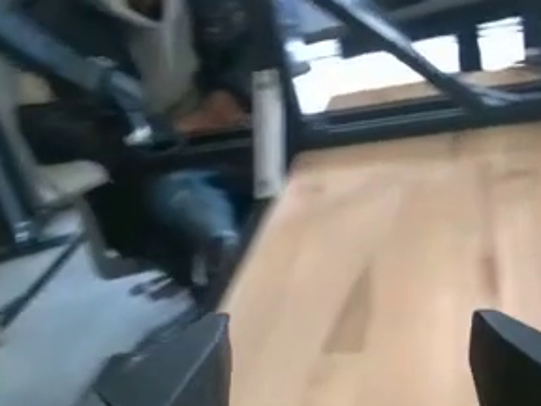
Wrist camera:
**What depth would a depth sensor at the camera report for the seated person near x=123, y=4 (feet)?**
Approx. 4.1 feet

**Let me check the distance from pixel x=412, y=403 to the seated person near x=123, y=4. Measure in feet.**
Approx. 3.6 feet

**how far away is pixel x=198, y=232 from the camera in this shot
Measure in feet.**
Approx. 3.9 feet

**Report the depth value at pixel x=134, y=309. Measure in feet.**
Approx. 6.6 feet

**I need to know: is pixel x=258, y=312 over 0.7 feet from the camera?**
Yep

**Relative to the camera, is pixel x=102, y=329 nearer than pixel x=111, y=395?**
Nope

**How far from the camera would you say pixel x=412, y=403 is (feet)?**
Approx. 1.2 feet

